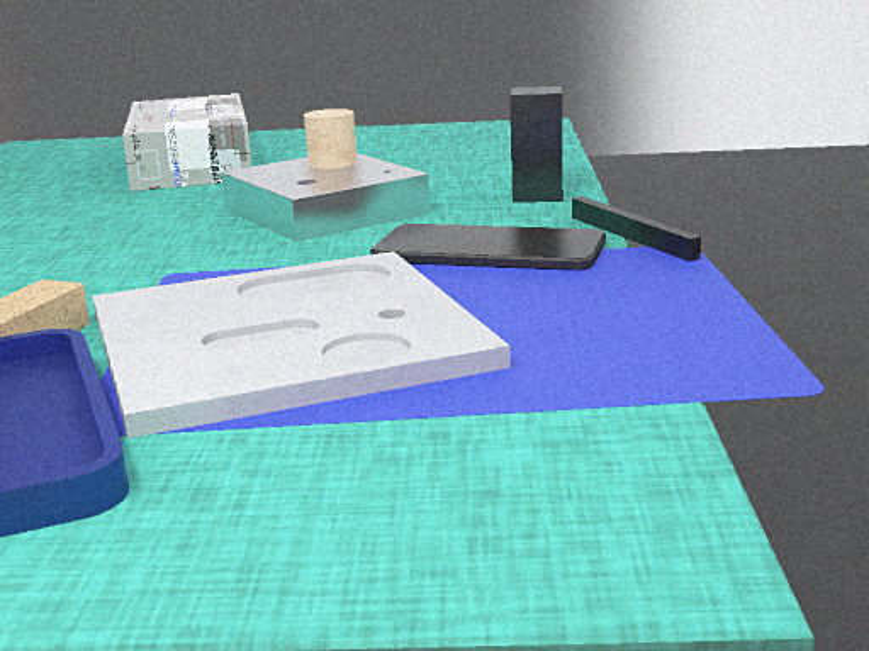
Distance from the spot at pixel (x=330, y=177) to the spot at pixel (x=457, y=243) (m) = 0.15 metres
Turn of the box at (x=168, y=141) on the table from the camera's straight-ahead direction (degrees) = 10 degrees
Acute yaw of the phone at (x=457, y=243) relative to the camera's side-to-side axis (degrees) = 16 degrees
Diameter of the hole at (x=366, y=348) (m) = 0.05 metres
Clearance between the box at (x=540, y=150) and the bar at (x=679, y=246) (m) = 0.05 metres
